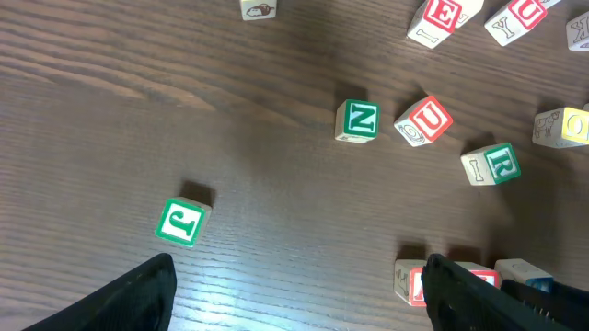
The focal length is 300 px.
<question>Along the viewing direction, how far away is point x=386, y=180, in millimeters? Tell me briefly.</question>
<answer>From the viewpoint of this photo, point x=386, y=180 is 274 mm away.</answer>
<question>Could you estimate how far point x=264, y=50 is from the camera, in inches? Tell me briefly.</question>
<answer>Point x=264, y=50 appears at a camera distance of 10.6 in.</answer>
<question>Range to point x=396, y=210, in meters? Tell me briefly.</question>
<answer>The distance between the lens and point x=396, y=210 is 0.273 m.</answer>
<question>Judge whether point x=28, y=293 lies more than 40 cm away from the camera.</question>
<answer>no</answer>
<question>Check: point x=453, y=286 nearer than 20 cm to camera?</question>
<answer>yes</answer>
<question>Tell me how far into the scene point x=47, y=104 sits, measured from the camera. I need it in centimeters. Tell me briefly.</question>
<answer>In this image, the depth of point x=47, y=104 is roughly 24.6 cm.</answer>
